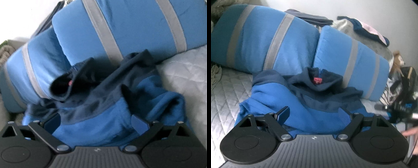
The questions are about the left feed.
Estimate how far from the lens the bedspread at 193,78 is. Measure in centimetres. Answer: 21.7cm
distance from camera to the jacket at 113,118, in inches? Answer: 8.6in
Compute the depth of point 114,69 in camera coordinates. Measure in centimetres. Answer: 38.3cm
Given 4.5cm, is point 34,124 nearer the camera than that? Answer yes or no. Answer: no
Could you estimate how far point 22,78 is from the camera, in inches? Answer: 18.8in
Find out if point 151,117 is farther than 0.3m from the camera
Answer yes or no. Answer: no
